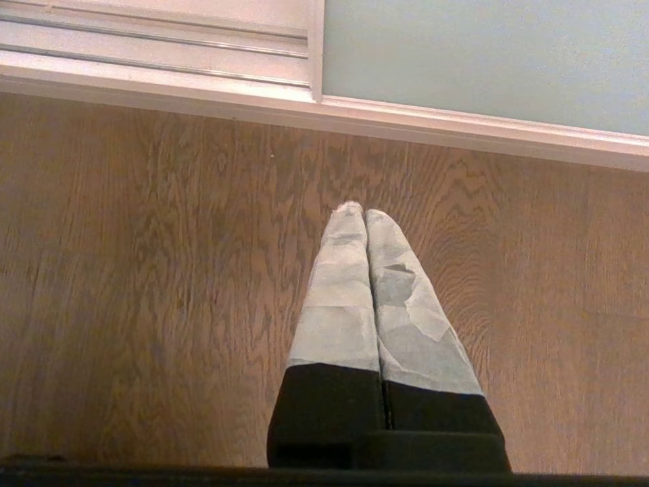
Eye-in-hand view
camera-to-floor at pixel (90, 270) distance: 618 mm
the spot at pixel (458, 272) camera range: 640 mm
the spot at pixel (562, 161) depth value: 662 mm
